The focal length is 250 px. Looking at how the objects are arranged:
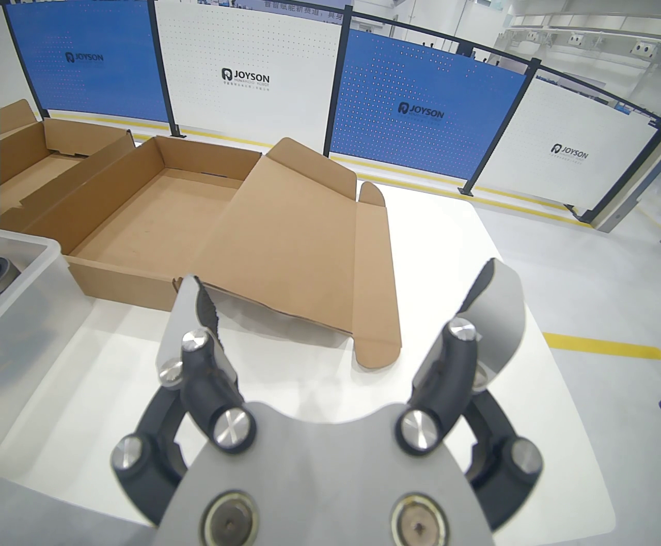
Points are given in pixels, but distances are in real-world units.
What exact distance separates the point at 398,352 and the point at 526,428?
163 millimetres

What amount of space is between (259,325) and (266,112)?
7.879ft

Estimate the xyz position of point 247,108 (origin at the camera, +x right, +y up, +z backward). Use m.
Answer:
(-0.740, 1.387, -2.154)

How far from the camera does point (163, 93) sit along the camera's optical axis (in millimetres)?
2096

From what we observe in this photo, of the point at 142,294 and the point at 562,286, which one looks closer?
the point at 142,294

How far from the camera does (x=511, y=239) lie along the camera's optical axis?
6.366 ft

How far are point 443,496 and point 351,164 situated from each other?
2.551 m

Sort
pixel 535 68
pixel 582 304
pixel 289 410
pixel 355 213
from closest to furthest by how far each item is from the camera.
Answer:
pixel 289 410, pixel 355 213, pixel 582 304, pixel 535 68

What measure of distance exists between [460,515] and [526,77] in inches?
105.62

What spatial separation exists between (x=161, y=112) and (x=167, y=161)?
8.082 ft

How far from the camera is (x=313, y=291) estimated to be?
1.039ft

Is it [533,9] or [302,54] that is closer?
[302,54]

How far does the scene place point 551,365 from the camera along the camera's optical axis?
1.051ft

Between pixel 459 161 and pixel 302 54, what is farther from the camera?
pixel 459 161

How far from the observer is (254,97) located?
6.839 ft

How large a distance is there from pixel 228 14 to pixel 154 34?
651mm

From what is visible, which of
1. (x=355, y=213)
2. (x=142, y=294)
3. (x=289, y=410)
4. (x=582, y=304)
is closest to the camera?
(x=289, y=410)

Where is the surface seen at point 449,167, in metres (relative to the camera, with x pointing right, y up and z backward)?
(1.146, 0.928, -2.347)

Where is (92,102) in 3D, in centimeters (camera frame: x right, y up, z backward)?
(-231.0, 156.9, -217.4)

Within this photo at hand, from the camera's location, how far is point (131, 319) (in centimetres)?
27.8

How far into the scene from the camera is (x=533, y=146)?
6.794 feet

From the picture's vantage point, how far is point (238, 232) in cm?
32.0

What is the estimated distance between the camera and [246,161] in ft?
1.573
